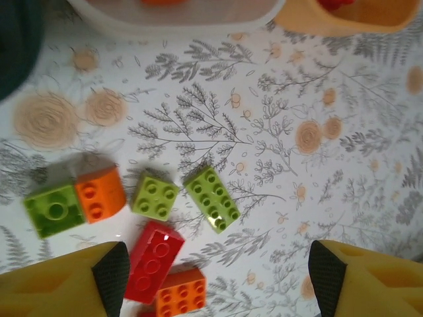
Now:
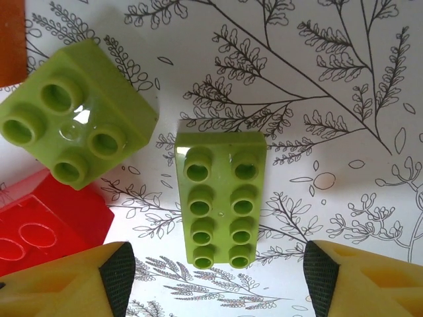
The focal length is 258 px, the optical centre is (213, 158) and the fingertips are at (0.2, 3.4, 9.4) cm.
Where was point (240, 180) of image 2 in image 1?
[212, 183]
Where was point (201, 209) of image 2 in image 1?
[207, 203]
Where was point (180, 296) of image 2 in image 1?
[227, 264]
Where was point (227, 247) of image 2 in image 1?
[226, 213]
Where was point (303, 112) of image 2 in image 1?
[215, 151]
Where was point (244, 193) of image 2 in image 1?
[217, 186]
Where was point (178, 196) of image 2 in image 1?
[196, 207]
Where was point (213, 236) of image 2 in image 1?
[218, 212]
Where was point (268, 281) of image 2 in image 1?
[256, 224]
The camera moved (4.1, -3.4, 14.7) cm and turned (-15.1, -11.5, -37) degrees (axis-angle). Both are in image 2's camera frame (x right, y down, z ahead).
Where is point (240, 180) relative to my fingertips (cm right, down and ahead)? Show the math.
Match in image 1: (212, 183)
Lens distortion: small
Without the rotation = (212, 183) rotated by (15.1, 11.5, 37) degrees = (268, 130)
Disparity in y = 130 - 180 = -50 px
Pixels from centre = 130 - 158 = -28 px
Depth = (focal length * move down - pixels from centre * move ahead) / disparity = (258 * (-3.4) - (-28) * 14.7) / (-50) = (-877.2 - (-411.6)) / (-50) = -465.6 / (-50) = 9.3 cm
Right of the camera = (x - centre x) * depth / focal length = (240 - 213) * 9.3 / 258 = 1.0 cm
Down from the camera = (y - centre y) * depth / focal length = (180 - 158) * 9.3 / 258 = 0.8 cm
From the fingertips = (right, down, depth) - fingertips = (1.0, 0.8, 9.3) - (0.2, 3.4, 9.4) = (0.8, -2.6, -0.1) cm
Is that point where the fingertips would close? no
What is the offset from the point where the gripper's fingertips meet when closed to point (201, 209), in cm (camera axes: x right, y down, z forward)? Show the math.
Match in image 1: (207, 203)
Lens distortion: small
Without the rotation = (207, 203) rotated by (15.1, 11.5, 37) degrees = (251, 143)
Disparity in y = 143 - 209 = -66 px
Pixels from centre = 143 - 158 = -15 px
Depth = (focal length * move down - pixels from centre * move ahead) / disparity = (258 * (-3.4) - (-15) * 14.7) / (-66) = (-877.2 - (-220.5)) / (-66) = -656.7 / (-66) = 10.0 cm
Right of the camera = (x - centre x) * depth / focal length = (201 - 213) * 10.0 / 258 = -0.5 cm
Down from the camera = (y - centre y) * depth / focal length = (209 - 158) * 10.0 / 258 = 2.0 cm
From the fingertips = (right, down, depth) - fingertips = (-0.5, 2.0, 10.0) - (0.2, 3.4, 9.4) = (-0.7, -1.4, 0.6) cm
Is that point where the fingertips would close? maybe
